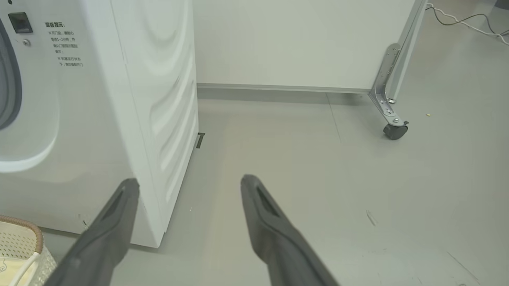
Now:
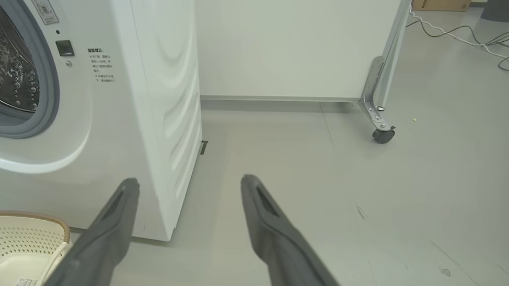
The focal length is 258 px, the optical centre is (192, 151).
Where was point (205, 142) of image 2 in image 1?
[201, 134]
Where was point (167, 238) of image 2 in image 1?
[156, 244]
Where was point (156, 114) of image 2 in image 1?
[140, 107]
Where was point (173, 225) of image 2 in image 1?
[163, 230]
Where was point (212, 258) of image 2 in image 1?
[206, 267]
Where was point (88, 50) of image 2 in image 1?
[45, 24]
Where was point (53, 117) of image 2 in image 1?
[17, 108]
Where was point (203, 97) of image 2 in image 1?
[199, 85]
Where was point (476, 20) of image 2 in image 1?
[490, 8]
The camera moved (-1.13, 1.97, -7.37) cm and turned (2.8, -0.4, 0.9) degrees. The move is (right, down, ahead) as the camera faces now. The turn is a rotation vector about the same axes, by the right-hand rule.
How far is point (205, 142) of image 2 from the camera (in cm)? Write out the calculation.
In image 1: (201, 134)
Lens distortion: small
With the camera's turn undone = (201, 134) rotated by (-2.8, 0.4, -0.9) degrees = (203, 146)
Shift in y = 146 - 142 = 4 px, too small to triangulate
Estimated depth ≈ 94.2 cm
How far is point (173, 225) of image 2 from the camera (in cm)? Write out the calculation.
In image 1: (163, 230)
Lens distortion: small
With the camera's turn undone = (163, 230) rotated by (-2.8, 0.4, -0.9) degrees = (166, 244)
Shift in y = 244 - 225 = 19 px
Pixels from centre = 244 - 151 = 93 px
Depth = (focal length * move down - pixels from centre * move ahead) / shift = (258 * 1.97 - 93 * (-7.37)) / 19 = (508.26 - (-685.41)) / 19 = 1193.67 / 19 = 62.8 cm
